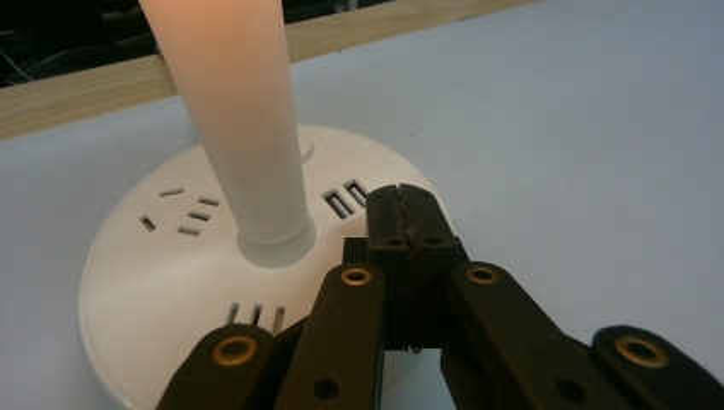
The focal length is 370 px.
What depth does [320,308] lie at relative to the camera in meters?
0.064

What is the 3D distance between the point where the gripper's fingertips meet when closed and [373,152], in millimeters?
42

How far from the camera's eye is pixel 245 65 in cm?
6.7

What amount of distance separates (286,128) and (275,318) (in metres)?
0.052

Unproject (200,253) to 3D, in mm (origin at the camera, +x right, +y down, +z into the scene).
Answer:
(-49, 15, 113)

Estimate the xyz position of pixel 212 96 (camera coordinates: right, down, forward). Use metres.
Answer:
(-0.028, -0.020, 0.069)

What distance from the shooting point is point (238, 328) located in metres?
0.062

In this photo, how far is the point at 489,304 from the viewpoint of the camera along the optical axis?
6.5 cm

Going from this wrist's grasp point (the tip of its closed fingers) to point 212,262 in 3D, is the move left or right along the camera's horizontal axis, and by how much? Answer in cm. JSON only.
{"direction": "left", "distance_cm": 5.4}

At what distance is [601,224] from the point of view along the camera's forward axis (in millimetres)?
162

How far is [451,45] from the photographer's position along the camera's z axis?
0.859 feet

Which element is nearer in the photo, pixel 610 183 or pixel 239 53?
pixel 239 53

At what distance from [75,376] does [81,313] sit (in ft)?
0.120

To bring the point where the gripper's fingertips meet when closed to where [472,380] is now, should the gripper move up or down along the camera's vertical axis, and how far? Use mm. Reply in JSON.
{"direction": "down", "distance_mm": 25}

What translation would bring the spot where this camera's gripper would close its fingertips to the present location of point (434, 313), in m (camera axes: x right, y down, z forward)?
(0.006, 0.016, -0.034)

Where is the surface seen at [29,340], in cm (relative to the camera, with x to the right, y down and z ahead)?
(-11.5, 4.7, 12.7)

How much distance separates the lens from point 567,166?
18.6 cm

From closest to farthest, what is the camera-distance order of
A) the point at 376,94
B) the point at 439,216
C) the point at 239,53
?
the point at 239,53, the point at 439,216, the point at 376,94

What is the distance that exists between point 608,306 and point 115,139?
240 millimetres

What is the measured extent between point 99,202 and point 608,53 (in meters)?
0.325

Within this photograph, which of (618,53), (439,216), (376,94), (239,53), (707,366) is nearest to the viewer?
(239,53)

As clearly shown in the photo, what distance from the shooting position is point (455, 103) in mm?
217

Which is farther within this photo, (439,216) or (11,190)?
(11,190)

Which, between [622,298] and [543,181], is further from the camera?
[543,181]

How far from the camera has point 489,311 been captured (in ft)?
0.207

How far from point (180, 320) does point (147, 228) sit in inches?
1.44

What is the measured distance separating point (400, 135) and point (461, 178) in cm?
4.1
